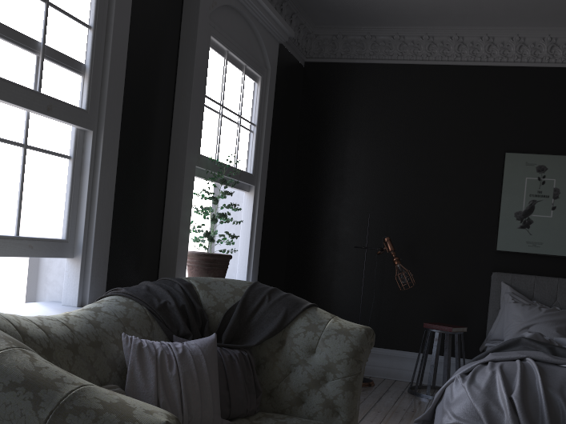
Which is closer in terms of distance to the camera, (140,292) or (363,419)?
(140,292)

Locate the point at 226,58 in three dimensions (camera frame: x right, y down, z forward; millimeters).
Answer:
(-459, -1241, 5869)

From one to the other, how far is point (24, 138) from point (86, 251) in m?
0.77

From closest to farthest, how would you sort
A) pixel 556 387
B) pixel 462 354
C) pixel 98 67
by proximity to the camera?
pixel 98 67 → pixel 556 387 → pixel 462 354

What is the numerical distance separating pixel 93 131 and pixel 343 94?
4.60 metres

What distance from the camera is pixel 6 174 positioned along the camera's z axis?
3.48m

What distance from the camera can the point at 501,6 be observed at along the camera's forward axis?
7.03m

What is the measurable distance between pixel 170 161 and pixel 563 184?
434 centimetres

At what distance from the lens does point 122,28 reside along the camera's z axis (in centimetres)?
420

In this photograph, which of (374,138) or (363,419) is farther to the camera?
(374,138)

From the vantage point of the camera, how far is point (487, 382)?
4.94 m

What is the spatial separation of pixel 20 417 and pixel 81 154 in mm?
2630

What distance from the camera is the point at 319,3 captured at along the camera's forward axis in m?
7.50

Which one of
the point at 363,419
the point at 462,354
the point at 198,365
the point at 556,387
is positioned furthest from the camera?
the point at 462,354

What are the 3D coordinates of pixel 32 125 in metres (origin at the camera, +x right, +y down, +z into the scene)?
(-1.26, -0.43, 3.65)

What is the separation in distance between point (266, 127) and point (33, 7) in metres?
3.42

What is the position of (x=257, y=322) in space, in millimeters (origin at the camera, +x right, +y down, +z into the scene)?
(-144, 619, 3969)

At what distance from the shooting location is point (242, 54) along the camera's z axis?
6.15 metres

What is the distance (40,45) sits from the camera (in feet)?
11.8

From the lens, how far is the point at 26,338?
8.81ft

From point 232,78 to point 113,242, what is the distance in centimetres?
210

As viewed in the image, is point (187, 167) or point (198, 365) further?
point (187, 167)

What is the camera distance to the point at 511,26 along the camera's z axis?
7.56 m
